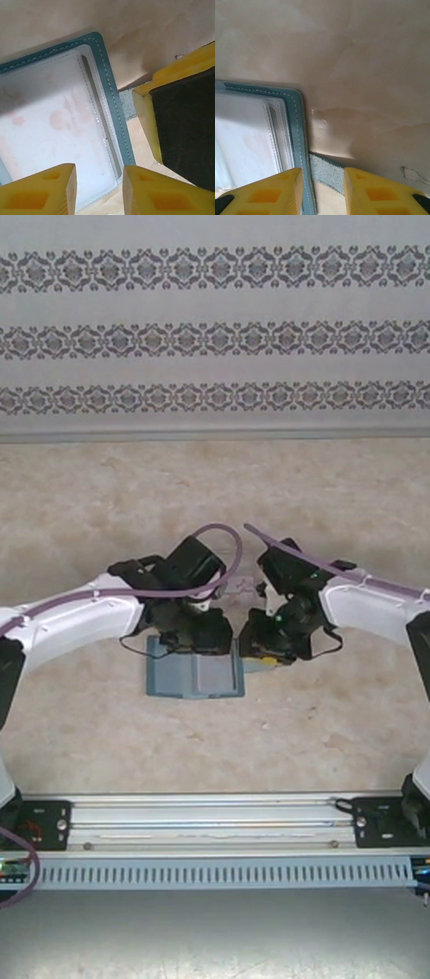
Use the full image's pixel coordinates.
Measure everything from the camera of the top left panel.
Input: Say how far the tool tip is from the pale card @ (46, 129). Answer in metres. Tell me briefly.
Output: From the fingertips, the distance to the pale card @ (46, 129) comes to 0.048 m.
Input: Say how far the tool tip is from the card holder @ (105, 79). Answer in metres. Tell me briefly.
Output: From the fingertips, the distance to the card holder @ (105, 79) comes to 0.063 m.
